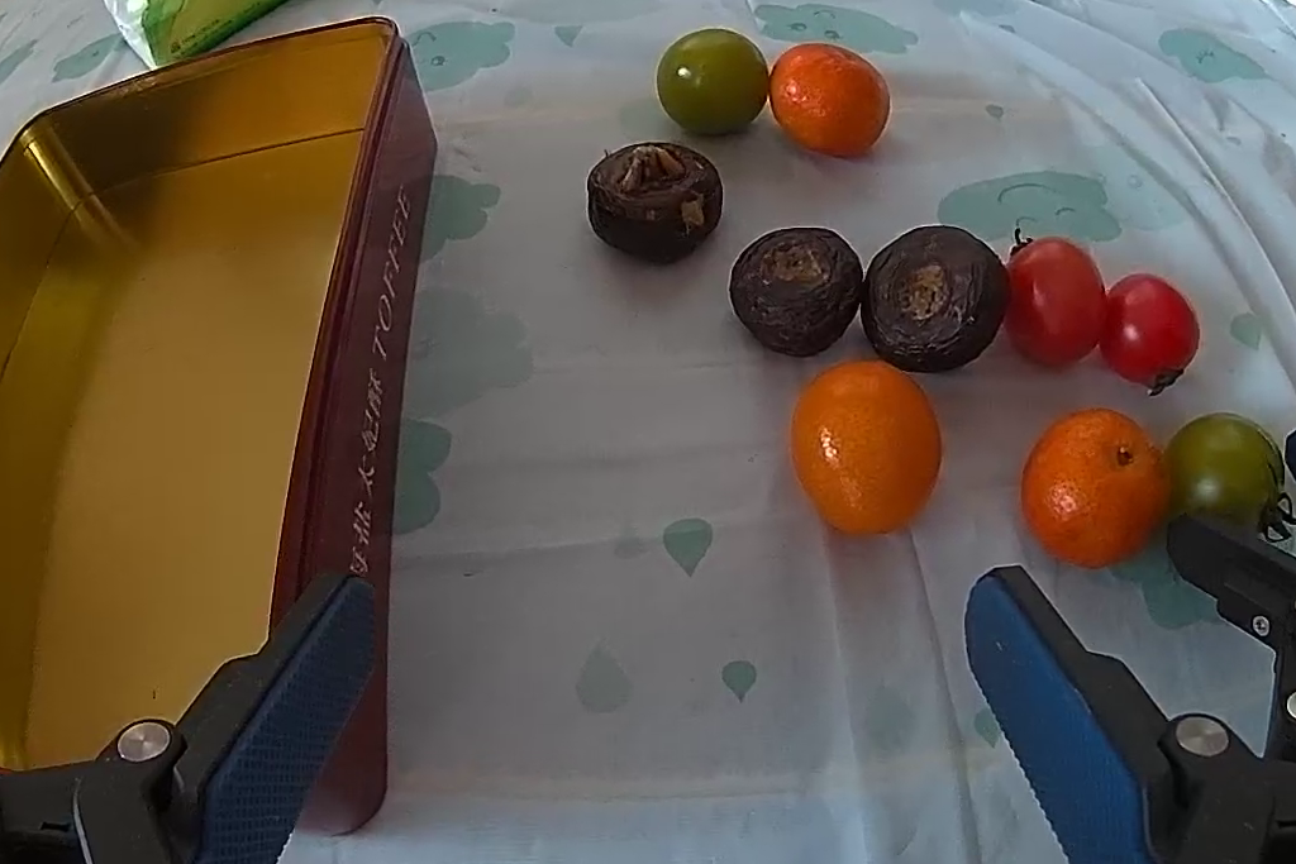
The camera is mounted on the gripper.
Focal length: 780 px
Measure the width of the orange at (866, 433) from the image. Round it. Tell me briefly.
To grasp the orange at (866, 433), the gripper must open about 3cm.
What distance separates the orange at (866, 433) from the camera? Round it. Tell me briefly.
The orange at (866, 433) has a depth from the camera of 16cm.
